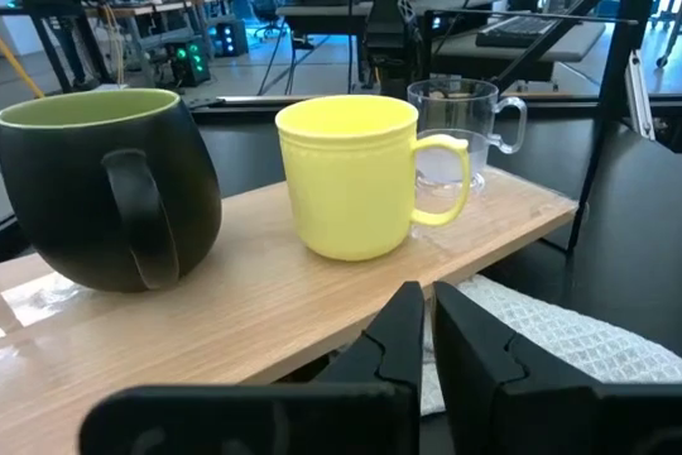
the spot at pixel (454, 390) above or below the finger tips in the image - below
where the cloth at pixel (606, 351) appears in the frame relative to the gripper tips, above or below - below
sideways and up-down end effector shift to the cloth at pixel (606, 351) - 4.5 inches to the right, 3.5 inches down
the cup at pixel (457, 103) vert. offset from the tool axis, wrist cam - 1.6 inches up
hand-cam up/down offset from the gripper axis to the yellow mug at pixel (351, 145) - 0.9 inches up
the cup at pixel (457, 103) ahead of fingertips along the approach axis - 8.8 inches
